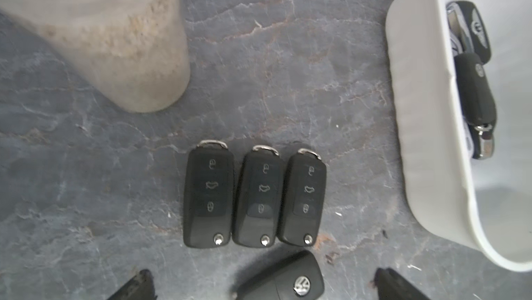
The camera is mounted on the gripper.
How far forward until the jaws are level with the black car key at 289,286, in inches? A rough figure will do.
2 inches.
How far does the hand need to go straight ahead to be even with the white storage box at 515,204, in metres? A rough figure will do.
0.13 metres.
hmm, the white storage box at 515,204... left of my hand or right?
Right.
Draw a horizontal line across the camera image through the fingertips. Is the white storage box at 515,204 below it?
No.
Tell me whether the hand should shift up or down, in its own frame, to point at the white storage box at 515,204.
Down.
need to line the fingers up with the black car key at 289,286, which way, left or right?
Right.
